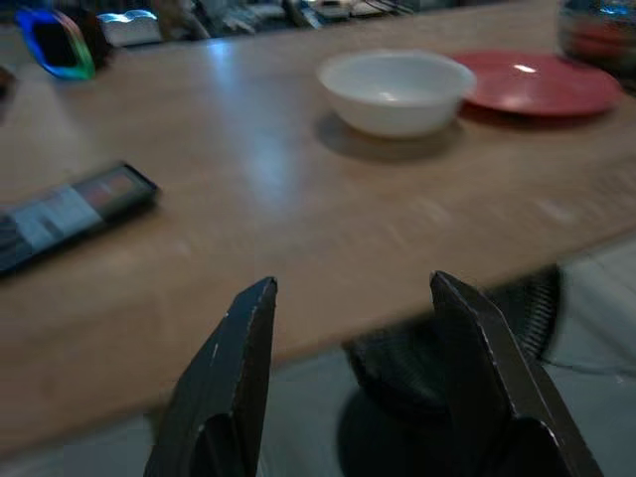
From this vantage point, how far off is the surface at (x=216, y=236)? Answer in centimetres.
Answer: About 28.9 centimeters.
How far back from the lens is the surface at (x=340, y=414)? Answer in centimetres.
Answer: 89.8 centimeters.
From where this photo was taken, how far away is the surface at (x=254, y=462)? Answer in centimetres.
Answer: About 7.9 centimeters.
